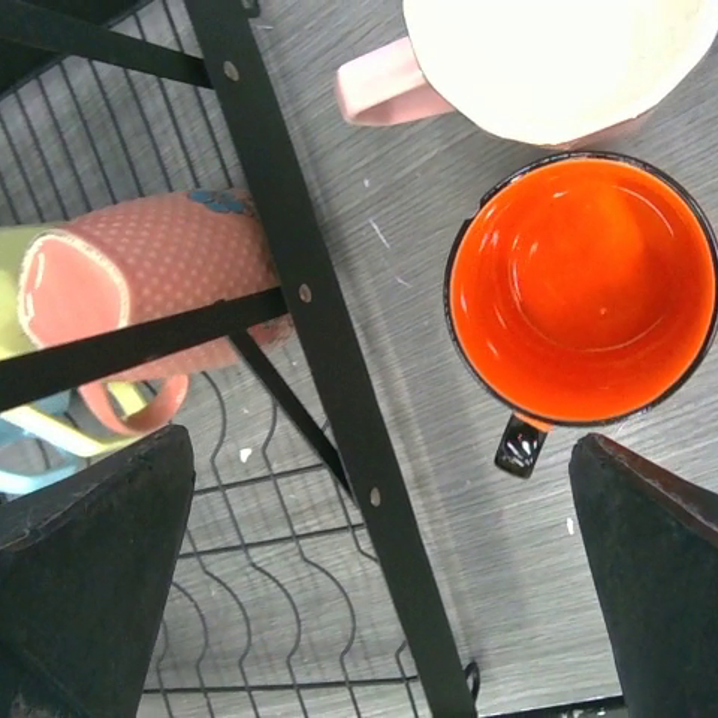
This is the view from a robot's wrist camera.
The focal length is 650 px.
Which way should the gripper move sideways to bump into the orange mug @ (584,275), right or left, from the camera's view? Right
Suppose the arm on whichever side of the frame is closer handles the black handle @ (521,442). Is that the left-side arm? No
